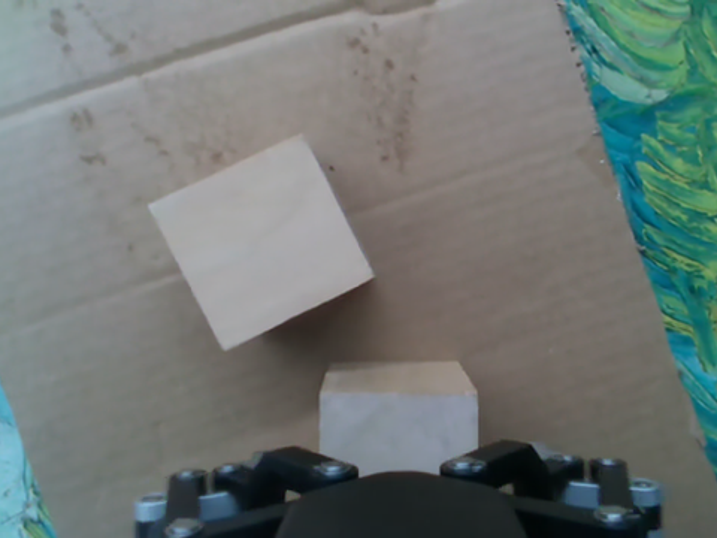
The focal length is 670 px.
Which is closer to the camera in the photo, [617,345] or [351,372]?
[351,372]

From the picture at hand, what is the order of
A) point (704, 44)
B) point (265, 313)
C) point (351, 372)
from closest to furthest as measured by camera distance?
1. point (265, 313)
2. point (351, 372)
3. point (704, 44)

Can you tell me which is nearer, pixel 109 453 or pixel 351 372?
pixel 351 372

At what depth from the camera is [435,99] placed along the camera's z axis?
0.986 feet

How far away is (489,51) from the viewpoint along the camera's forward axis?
30.0 centimetres

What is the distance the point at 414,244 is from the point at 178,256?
107 millimetres

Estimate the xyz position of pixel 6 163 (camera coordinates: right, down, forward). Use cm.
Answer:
(-15.1, -4.6, 30.5)

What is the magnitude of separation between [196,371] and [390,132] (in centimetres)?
13.8

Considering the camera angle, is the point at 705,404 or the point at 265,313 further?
the point at 705,404

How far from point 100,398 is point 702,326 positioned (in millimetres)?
278

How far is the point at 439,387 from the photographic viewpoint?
25.3 cm

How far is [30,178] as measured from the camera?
30.6 cm

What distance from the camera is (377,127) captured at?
30.1 centimetres

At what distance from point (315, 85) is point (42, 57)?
11.7 centimetres

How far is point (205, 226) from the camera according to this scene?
0.801 feet

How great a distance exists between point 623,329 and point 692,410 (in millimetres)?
51

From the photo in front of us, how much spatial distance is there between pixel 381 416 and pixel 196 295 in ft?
0.258

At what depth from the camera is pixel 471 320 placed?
30.5cm

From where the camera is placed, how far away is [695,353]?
12.22 inches

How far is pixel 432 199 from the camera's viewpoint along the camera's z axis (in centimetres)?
30.3

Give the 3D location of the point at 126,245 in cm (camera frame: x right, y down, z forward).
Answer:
(-10.2, -1.0, 30.6)

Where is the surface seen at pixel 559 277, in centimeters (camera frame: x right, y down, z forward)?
(9.2, 0.4, 30.5)

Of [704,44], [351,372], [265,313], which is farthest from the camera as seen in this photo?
[704,44]
